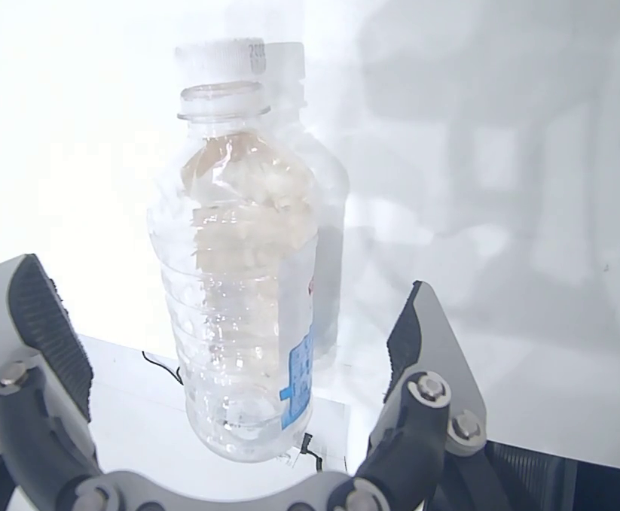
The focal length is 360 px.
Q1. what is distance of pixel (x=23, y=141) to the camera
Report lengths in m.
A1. About 0.177 metres.

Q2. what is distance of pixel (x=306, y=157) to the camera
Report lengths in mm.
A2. Somewhere near 154 millimetres.

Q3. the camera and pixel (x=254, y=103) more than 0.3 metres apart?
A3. No

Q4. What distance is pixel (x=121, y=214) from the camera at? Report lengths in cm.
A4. Roughly 18.9 centimetres from the viewpoint.

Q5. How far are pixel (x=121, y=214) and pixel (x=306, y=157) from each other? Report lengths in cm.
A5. They're about 11.1 centimetres apart.

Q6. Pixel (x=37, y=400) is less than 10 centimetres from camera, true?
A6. Yes

